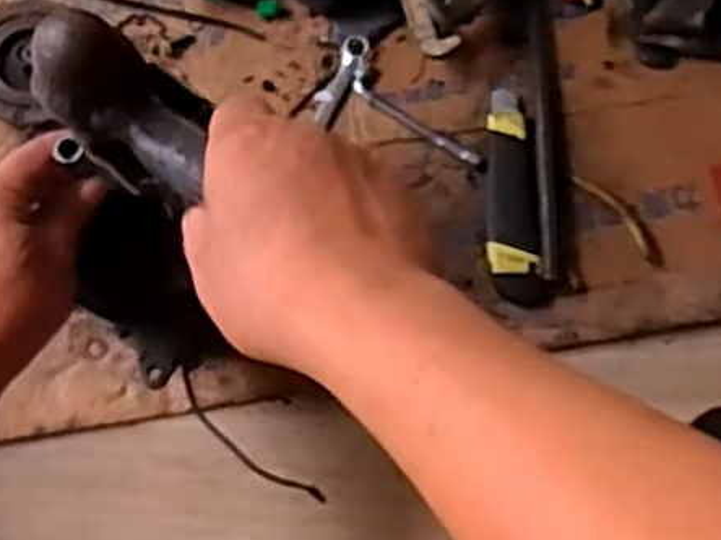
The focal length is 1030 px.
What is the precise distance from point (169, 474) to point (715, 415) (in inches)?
14.74

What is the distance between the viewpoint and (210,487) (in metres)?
0.73

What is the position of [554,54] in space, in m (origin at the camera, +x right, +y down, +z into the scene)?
(0.149, -0.167, 0.801)

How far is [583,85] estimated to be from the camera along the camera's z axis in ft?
2.62

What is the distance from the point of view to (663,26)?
0.78 metres

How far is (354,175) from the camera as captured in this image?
0.37 metres

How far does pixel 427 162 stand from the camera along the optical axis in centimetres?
78.1

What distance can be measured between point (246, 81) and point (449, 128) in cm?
16.0

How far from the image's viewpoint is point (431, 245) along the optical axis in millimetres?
768

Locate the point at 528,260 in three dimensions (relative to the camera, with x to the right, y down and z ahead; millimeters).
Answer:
(118, -8, 745)

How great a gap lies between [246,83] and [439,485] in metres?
0.55

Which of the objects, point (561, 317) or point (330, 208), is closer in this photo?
point (330, 208)

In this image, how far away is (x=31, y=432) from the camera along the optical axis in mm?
717

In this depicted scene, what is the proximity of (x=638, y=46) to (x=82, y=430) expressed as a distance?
50.8cm

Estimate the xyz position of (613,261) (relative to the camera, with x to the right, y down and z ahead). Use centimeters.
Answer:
(18.1, -0.7, 76.9)

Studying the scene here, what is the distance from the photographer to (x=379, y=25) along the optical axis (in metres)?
0.80

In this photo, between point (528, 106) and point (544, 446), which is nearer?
point (544, 446)

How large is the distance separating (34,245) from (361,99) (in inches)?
14.35

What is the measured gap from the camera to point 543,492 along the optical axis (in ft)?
0.89

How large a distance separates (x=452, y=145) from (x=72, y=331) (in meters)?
0.31

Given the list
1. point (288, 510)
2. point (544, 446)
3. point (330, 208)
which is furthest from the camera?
point (288, 510)

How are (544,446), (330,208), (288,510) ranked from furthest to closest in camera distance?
(288,510)
(330,208)
(544,446)

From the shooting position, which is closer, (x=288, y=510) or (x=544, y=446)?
(x=544, y=446)
